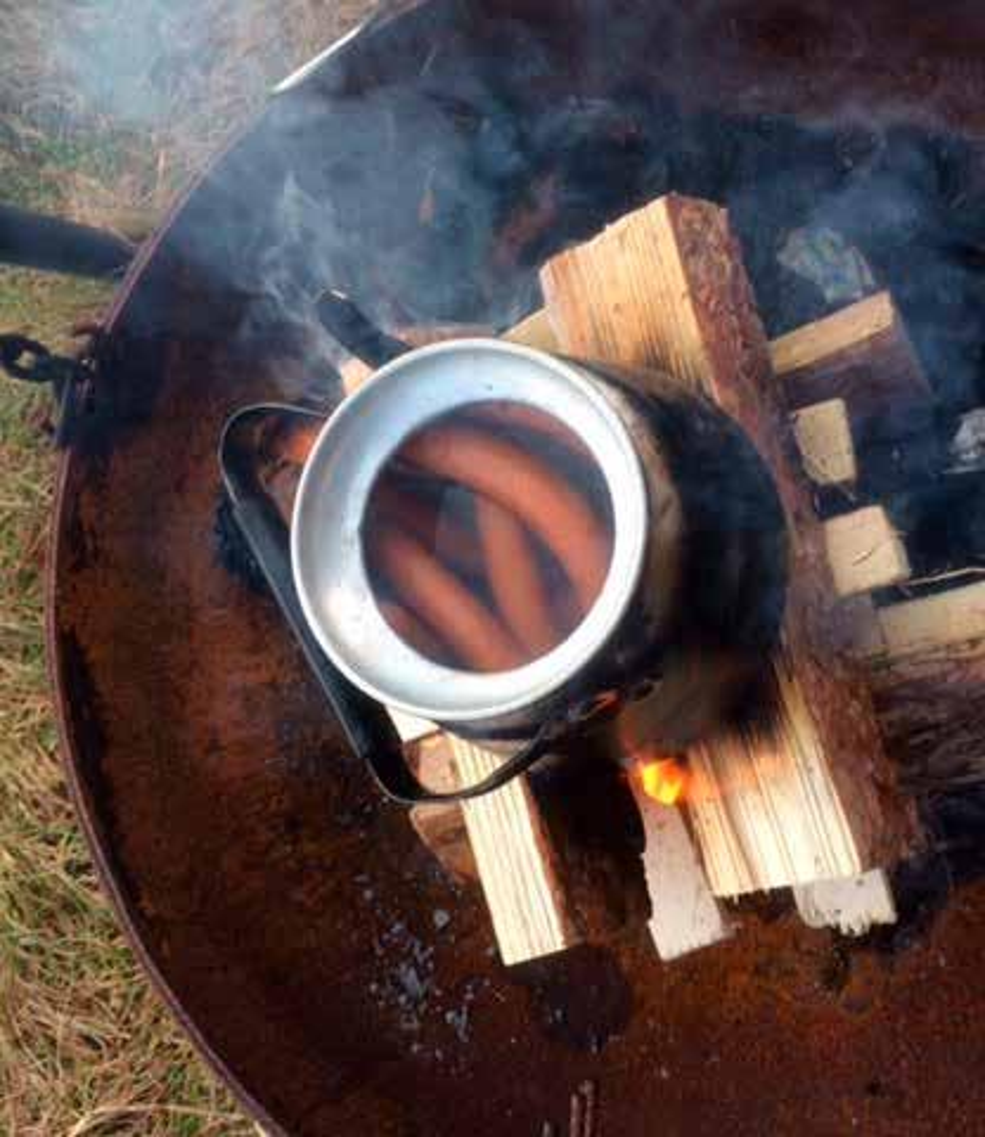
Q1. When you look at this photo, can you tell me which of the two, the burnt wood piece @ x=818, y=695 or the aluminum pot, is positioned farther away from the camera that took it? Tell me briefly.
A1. The burnt wood piece is further.

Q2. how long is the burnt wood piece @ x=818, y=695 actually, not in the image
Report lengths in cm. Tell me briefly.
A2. It's 31.8 cm long.

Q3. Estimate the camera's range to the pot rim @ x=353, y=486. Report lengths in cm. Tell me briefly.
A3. Maybe 70.4 cm.

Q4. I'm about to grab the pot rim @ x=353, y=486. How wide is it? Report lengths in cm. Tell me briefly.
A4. Approximately 14.5 cm.

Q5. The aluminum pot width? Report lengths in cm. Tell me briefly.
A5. I'd put it at 19.0 cm.

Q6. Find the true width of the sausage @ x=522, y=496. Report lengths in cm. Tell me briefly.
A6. Looks like 2.2 cm.

